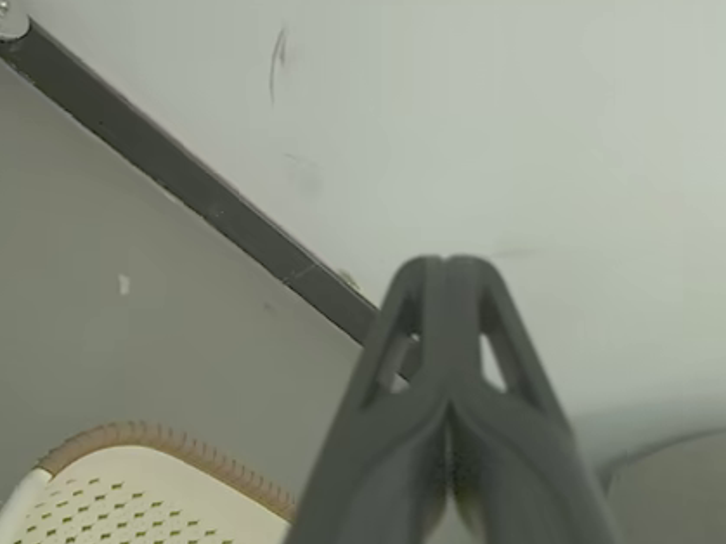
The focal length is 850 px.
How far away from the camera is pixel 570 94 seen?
60.3cm

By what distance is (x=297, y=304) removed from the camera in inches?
30.87

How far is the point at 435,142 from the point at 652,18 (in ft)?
0.634

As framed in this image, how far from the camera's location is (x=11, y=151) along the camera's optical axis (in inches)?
25.37

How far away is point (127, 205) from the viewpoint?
0.697 meters

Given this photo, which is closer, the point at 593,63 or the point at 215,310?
the point at 593,63

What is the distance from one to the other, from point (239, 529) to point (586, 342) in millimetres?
396

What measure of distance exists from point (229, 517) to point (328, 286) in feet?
1.040

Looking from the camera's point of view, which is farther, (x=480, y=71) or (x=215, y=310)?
(x=215, y=310)

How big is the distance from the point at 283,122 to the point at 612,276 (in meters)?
0.307

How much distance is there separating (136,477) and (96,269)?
0.223m

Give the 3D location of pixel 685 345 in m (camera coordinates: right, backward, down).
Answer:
(0.293, -0.755, 0.069)

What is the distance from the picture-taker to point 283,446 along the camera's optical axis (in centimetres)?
70.5

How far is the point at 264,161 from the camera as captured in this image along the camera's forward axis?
27.91 inches

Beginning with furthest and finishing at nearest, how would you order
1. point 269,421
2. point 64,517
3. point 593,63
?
point 269,421 > point 593,63 > point 64,517

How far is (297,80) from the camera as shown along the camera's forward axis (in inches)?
25.40

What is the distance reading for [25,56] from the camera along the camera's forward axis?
2.197 ft

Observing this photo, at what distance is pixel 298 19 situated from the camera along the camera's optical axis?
60.8cm

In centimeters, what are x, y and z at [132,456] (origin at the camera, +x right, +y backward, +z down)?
(-11.5, -46.1, 9.3)

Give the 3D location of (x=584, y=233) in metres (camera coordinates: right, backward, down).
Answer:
(0.185, -0.691, -0.031)

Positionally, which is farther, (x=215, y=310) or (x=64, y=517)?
(x=215, y=310)

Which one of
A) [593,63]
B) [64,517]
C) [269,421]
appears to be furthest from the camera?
[269,421]

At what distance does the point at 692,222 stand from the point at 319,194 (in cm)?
30.8
